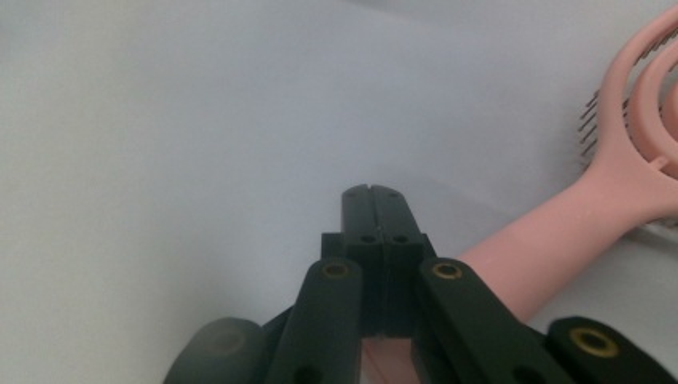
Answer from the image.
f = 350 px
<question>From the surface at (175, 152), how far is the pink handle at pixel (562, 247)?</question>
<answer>16.9 centimeters</answer>
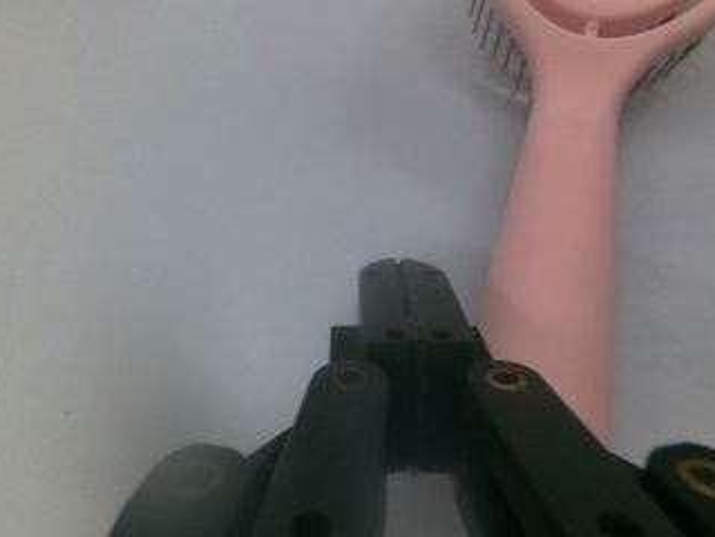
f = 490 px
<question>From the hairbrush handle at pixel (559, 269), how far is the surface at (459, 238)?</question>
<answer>4.5 centimeters</answer>
